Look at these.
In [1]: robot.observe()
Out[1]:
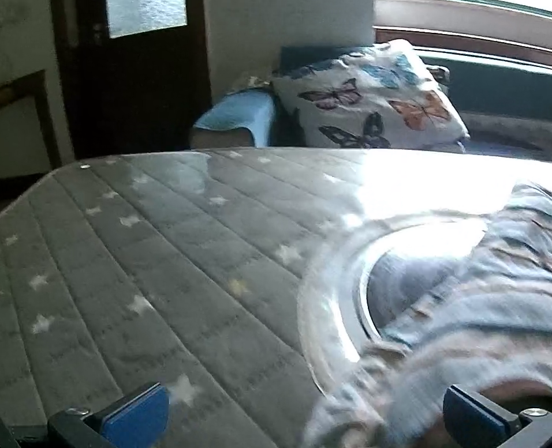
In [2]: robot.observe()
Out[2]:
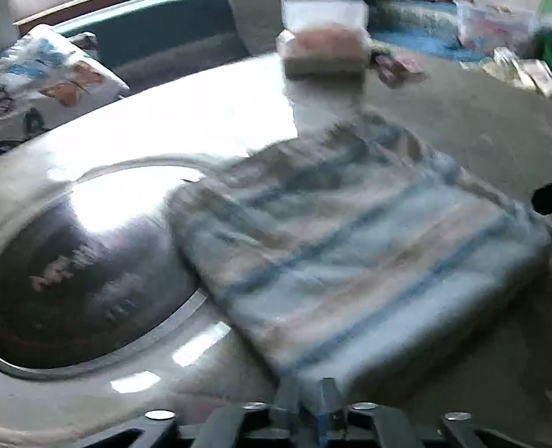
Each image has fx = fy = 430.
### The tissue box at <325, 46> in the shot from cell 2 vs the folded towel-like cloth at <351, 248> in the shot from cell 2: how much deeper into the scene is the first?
about 32 cm

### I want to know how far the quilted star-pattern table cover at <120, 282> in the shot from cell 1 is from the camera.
about 35 cm

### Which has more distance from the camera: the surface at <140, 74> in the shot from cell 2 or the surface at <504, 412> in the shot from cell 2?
the surface at <140, 74> in the shot from cell 2

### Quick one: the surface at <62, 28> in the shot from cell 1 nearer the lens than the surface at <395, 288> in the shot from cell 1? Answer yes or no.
no

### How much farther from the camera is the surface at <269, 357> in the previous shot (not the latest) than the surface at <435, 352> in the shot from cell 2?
7 cm

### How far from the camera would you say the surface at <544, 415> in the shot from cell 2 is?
about 17 cm

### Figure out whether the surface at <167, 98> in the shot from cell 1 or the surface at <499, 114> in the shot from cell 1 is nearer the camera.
the surface at <499, 114> in the shot from cell 1

